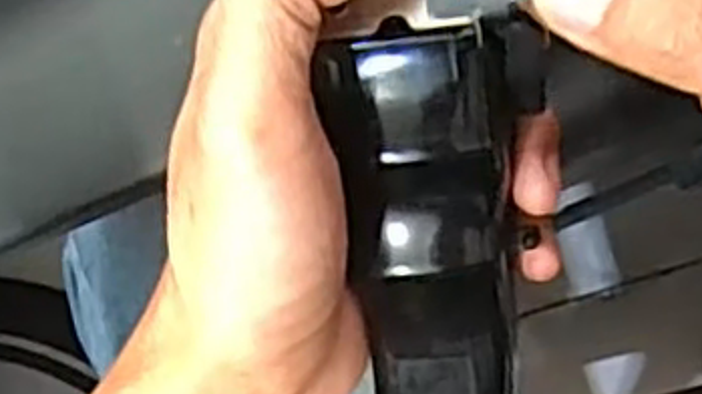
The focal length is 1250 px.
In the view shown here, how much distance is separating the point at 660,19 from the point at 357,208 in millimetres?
83

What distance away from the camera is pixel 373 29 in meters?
0.281

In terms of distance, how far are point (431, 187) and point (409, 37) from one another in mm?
49

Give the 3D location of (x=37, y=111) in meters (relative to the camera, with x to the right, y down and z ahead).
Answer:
(-0.131, -0.036, 0.514)

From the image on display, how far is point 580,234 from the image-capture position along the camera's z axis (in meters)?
1.110

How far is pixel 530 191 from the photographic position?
304 millimetres

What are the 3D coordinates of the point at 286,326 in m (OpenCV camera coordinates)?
(-0.014, 0.029, 0.275)

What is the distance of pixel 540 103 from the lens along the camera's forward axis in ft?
1.009

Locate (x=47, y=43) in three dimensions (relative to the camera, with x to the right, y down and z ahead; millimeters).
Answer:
(-127, -65, 518)

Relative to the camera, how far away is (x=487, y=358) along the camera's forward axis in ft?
1.026

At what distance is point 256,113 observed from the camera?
255 millimetres

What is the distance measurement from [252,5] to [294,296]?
63mm

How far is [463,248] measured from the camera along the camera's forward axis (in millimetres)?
316

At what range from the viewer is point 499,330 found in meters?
0.314

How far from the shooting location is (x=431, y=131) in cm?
31.1
